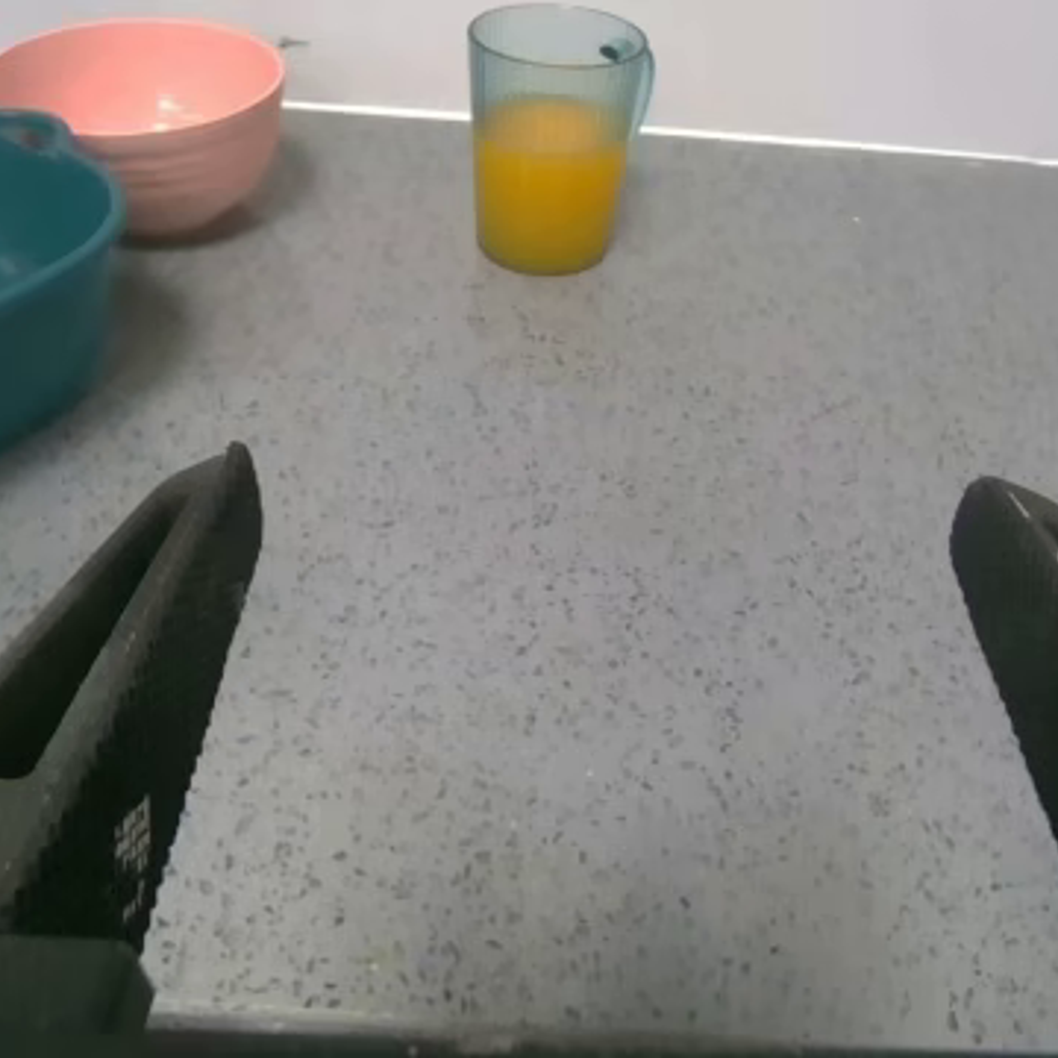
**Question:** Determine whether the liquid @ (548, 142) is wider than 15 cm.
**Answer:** no

